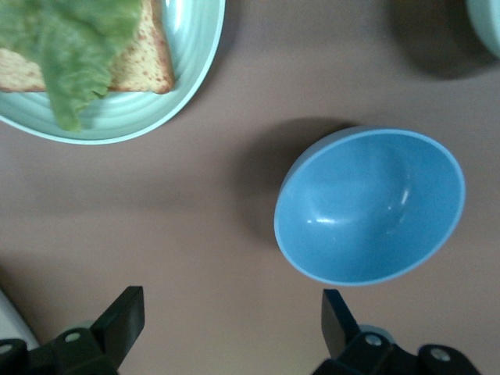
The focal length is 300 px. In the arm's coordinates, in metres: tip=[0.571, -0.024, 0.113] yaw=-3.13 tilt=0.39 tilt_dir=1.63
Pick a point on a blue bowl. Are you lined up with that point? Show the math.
Blue bowl: pixel (372, 197)
Going straight down, the gripper lands at: (237, 197)
Error right in the image ≈ 0.118 m
Error up in the image ≈ 0.003 m
Image right, in the arm's axes = (cos(yaw), sin(yaw)) = (cos(-3.13), sin(-3.13)) = (-1.000, -0.012)
Image up, in the arm's axes = (-sin(yaw), cos(yaw)) = (0.012, -1.000)
Move = error right × image right + error up × image up = 0.118 × (-1.000, -0.012) + 0.003 × (0.012, -1.000) = (-0.118, -0.004) m
Target = tip + move = (0.571, -0.024) + (-0.118, -0.004) = (0.453, -0.028) m
Length of the move = √((-0.118)² + (-0.004)²) = 0.118 m
Lined up (within 0.02 m)? 0.118 ≥ 0.02, so no
